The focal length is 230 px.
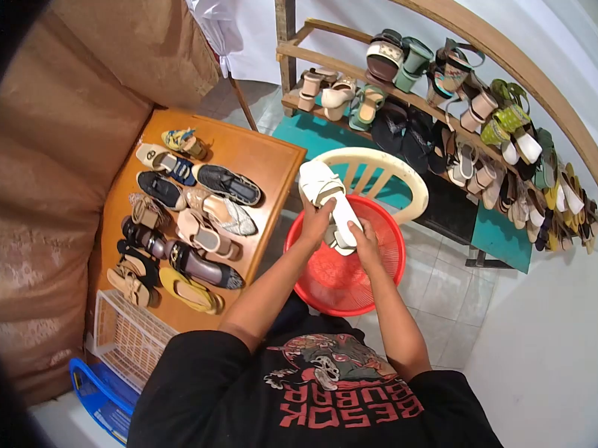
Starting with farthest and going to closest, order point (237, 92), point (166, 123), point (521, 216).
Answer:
point (237, 92)
point (166, 123)
point (521, 216)

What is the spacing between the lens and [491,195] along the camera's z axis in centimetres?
62.1

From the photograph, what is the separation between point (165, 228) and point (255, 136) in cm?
45.3

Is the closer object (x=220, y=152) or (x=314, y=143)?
(x=220, y=152)

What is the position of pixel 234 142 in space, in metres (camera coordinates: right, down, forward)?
(-0.231, -0.281, 0.750)

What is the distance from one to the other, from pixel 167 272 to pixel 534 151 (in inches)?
43.60

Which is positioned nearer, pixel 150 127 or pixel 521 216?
pixel 521 216

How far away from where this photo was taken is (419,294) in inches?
54.09

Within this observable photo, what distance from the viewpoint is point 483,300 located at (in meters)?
1.323

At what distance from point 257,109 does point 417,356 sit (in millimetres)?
1792

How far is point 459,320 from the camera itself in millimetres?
1323

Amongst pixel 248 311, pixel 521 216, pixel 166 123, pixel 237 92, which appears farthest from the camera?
pixel 237 92

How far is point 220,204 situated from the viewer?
69.0cm

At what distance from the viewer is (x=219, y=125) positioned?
2.511 feet

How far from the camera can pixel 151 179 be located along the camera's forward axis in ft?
2.296

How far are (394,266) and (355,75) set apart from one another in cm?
71.6

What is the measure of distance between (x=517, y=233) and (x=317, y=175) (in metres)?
1.181

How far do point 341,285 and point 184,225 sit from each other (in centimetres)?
69.3

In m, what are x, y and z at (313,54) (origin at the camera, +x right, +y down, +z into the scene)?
(0.024, -0.436, 0.476)

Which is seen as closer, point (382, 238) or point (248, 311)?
point (248, 311)

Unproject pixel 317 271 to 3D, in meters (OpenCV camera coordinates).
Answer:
(0.081, 0.209, 0.998)

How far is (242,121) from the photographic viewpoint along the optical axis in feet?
5.114

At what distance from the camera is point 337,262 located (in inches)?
39.93
